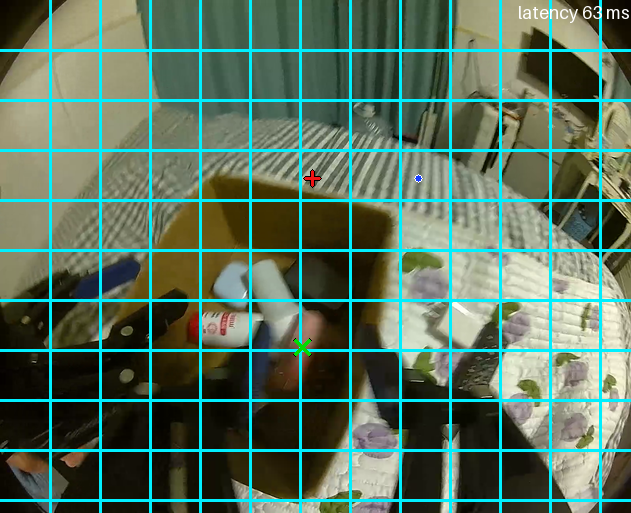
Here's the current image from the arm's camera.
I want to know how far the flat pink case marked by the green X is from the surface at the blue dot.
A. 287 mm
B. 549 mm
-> A
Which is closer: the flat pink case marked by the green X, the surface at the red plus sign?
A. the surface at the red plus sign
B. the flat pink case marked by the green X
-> B
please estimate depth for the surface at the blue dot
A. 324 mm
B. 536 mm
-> A
